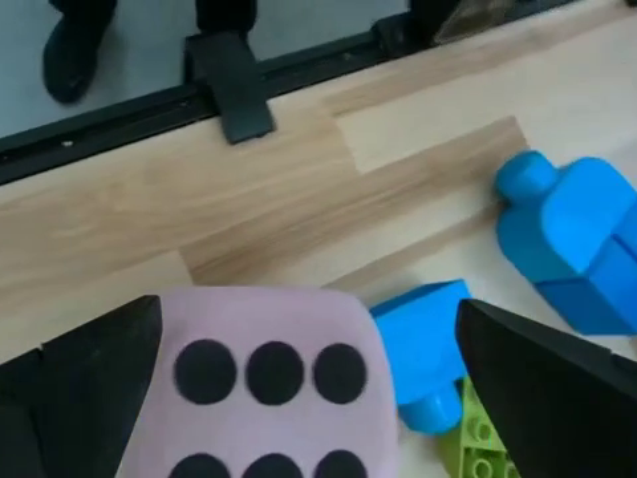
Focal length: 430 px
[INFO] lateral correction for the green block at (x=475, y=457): right
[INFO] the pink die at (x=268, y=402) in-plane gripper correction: left: 0.4in, down: 1.0in
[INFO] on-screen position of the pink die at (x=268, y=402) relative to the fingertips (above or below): below
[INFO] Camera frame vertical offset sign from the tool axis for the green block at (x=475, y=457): down
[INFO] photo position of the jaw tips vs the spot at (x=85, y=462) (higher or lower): higher
